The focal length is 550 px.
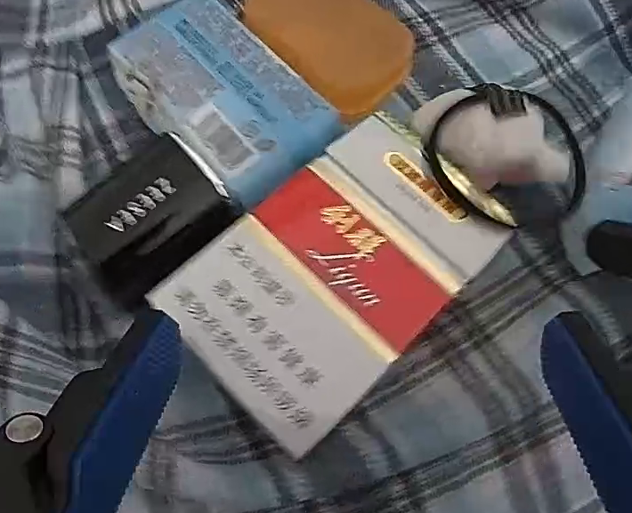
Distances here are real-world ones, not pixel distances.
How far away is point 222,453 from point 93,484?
0.222ft

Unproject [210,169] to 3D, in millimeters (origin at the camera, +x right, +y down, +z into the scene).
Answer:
(-29, -23, 146)

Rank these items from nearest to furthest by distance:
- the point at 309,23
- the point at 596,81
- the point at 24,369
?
the point at 24,369, the point at 309,23, the point at 596,81

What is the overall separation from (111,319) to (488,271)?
0.383ft

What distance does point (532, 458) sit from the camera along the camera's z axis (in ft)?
0.49

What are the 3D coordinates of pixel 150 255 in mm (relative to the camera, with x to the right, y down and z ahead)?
(-44, 1, 141)

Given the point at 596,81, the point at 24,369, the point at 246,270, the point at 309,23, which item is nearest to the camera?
the point at 24,369

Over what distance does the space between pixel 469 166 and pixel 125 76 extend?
11.5 cm

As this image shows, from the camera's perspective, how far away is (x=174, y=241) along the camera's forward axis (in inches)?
5.62

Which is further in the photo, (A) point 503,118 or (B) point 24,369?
(A) point 503,118

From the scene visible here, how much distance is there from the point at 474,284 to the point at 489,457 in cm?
5.4

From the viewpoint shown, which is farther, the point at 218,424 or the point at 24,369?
the point at 218,424

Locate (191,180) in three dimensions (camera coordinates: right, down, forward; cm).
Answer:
(-3.3, -1.9, 14.2)

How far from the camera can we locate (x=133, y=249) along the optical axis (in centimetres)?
13.7

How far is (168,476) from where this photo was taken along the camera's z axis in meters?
0.12

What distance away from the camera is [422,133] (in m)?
0.16

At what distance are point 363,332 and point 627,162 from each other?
8.8cm

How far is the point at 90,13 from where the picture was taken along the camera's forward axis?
19.0 centimetres

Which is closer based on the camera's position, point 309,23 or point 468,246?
point 468,246

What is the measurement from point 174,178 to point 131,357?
59 mm

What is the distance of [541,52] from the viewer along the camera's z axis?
19.8 centimetres

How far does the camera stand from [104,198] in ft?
0.45

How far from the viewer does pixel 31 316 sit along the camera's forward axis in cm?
15.1
